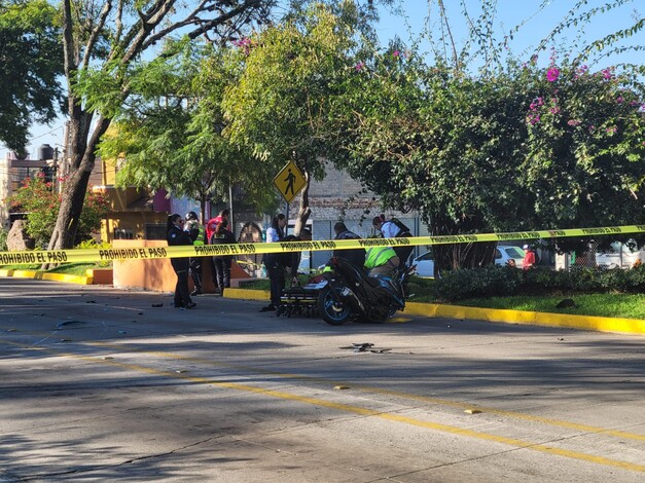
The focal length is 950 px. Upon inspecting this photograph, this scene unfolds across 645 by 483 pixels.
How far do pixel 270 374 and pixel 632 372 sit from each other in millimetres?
3855

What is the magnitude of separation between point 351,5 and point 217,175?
6.76 meters

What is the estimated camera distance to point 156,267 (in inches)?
977

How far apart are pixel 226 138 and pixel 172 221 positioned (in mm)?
8436

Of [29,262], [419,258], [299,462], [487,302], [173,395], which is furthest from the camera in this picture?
[419,258]

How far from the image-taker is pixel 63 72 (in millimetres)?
38219

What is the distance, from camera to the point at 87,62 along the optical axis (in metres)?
33.2

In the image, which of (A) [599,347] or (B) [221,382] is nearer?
(B) [221,382]

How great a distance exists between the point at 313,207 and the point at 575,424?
1310 inches

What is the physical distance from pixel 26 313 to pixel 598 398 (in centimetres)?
1194

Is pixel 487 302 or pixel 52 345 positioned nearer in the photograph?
pixel 52 345

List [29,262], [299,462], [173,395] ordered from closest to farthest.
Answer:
[299,462]
[173,395]
[29,262]

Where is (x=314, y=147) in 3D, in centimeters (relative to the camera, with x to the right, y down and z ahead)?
(-18, -208, 2098)

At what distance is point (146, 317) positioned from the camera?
1681 cm

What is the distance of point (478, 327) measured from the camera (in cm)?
1510

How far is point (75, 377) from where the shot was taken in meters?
9.93

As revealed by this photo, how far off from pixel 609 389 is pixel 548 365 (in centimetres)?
167

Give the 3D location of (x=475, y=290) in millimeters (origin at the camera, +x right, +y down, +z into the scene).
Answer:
(2831, 902, 17516)

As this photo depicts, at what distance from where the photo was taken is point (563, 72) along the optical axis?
18.1m

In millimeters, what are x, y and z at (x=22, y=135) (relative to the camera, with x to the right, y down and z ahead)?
(-12689, -4498, 40062)

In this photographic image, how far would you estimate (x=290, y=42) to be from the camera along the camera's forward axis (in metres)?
21.5

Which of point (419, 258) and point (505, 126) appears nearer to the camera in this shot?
point (505, 126)

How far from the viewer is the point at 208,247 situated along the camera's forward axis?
46.7 feet
